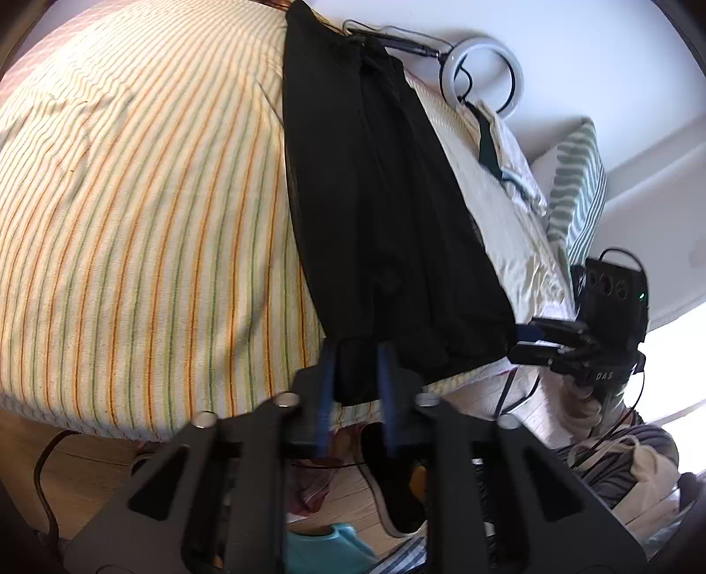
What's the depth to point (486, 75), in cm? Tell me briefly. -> Relative to the camera, point (486, 75) sits at a depth of 47.5 centimeters.
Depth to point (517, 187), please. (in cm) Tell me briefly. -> The camera is separated from point (517, 187) by 46.9 centimeters.
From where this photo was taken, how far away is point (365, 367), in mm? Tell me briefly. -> Seen from the camera, point (365, 367) lies at a depth of 127 millimeters.
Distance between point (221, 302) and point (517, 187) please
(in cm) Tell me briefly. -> Measured point to point, point (221, 302) and point (517, 187) are 57.4 centimeters apart.
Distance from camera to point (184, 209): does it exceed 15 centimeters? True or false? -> False.
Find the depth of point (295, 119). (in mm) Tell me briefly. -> The distance between the lens and point (295, 119) is 173 millimeters.
